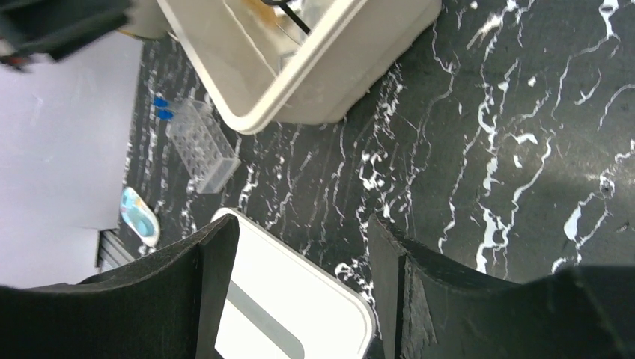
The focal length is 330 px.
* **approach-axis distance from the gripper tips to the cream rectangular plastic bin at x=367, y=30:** 16.8cm.
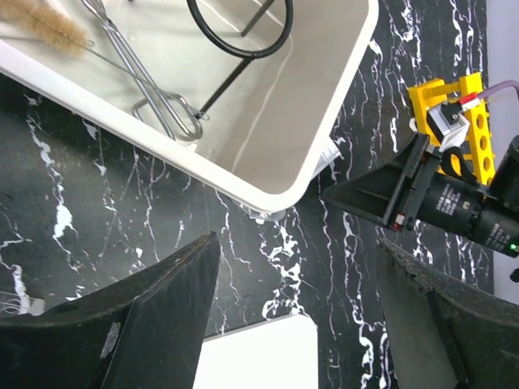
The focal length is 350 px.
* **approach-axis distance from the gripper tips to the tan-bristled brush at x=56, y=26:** 18.8cm.
